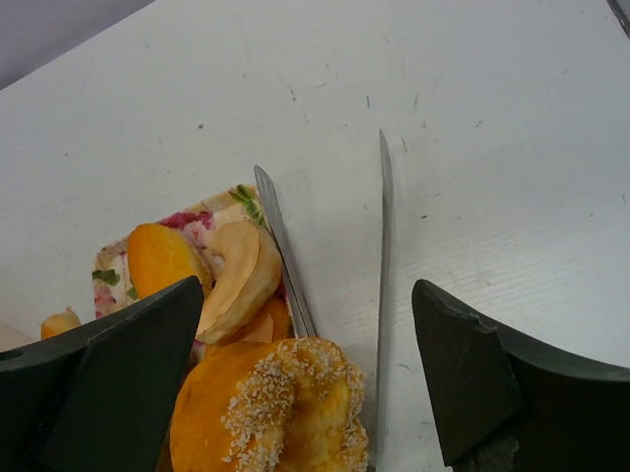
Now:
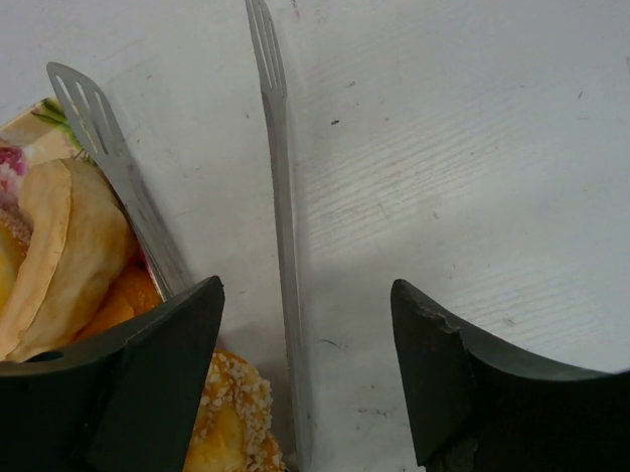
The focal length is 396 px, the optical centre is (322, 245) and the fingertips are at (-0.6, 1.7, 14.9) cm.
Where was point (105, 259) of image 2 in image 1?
[270, 281]
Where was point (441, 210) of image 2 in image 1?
[492, 280]
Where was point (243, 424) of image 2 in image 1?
[350, 392]
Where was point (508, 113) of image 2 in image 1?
[542, 221]
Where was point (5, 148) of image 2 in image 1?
[204, 211]
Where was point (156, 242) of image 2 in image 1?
[294, 280]
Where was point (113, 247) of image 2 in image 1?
[275, 275]
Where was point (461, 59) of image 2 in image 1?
[512, 186]
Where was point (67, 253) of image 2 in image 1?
[254, 272]
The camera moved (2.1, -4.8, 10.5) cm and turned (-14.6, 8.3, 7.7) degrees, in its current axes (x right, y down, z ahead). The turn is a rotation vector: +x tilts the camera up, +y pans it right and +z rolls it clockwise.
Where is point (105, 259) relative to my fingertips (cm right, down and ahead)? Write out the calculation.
Same point in image 1: (270, 281)
Lens distortion: small
With the camera's turn undone = (270, 281) rotated by (14.6, -8.3, -7.7) degrees = (208, 190)
Disparity in x = 208 − 105 = 103 px
Pixels from centre = 208 − 322 = -114 px
Depth = (focal length × move right − pixels from centre × move ahead) ÷ disparity = (396 × 2.1 − (-114) × 10.5) ÷ 103 = (831.6 − (-1197)) ÷ 103 = 2028.6 ÷ 103 = 19.7 cm
Right of the camera = (x − centre x) × depth ÷ focal length = (105 − 322) × 19.7 ÷ 396 = -10.8 cm
Down from the camera = (y − centre y) × depth ÷ focal length = (259 − 245) × 19.7 ÷ 396 = 0.7 cm
Offset = (right, down, depth) − fingertips = (-10.8, 0.7, 19.7) − (-0.6, 1.7, 14.9) = (-10.2, -1.0, 4.8) cm
Would closing now pinch that exact spot? no
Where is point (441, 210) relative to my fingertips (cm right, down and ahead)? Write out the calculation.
Same point in image 1: (492, 280)
Lens distortion: small
With the camera's turn undone = (492, 280) rotated by (14.6, -8.3, -7.7) degrees = (426, 161)
Disparity in y = 161 − 210 = -49 px
Pixels from centre = 161 − 245 = -84 px
Depth = (focal length × move down − pixels from centre × move ahead) ÷ disparity = (396 × (-4.8) − (-84) × 10.5) ÷ (-49) = (-1900.8 − (-882)) ÷ (-49) = -1018.8 ÷ (-49) = 20.8 cm
Right of the camera = (x − centre x) × depth ÷ focal length = (441 − 322) × 20.8 ÷ 396 = 6.3 cm
Down from the camera = (y − centre y) × depth ÷ focal length = (210 − 245) × 20.8 ÷ 396 = -1.8 cm
Offset = (right, down, depth) − fingertips = (6.3, -1.8, 20.8) − (-0.6, 1.7, 14.9) = (6.9, -3.5, 5.9) cm
Would closing now pinch that exact spot? no
